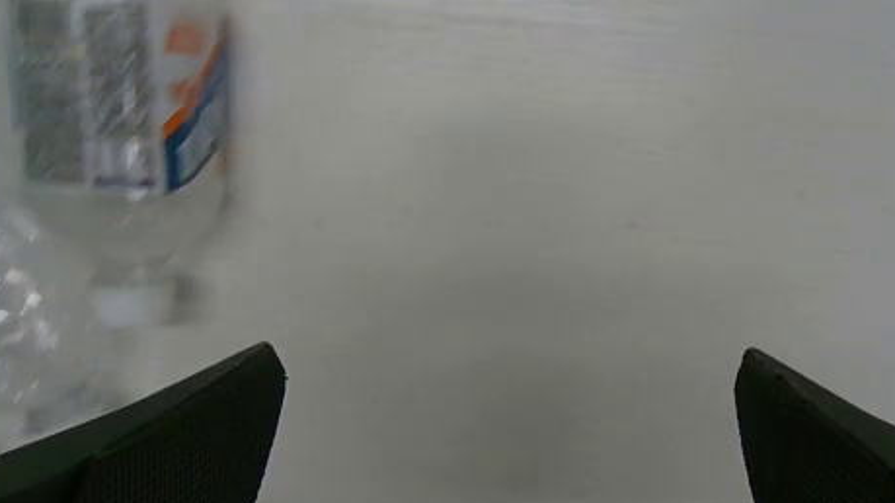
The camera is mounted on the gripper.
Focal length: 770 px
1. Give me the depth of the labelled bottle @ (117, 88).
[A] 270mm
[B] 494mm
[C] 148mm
[A]
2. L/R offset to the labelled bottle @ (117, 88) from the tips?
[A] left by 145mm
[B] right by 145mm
[A]
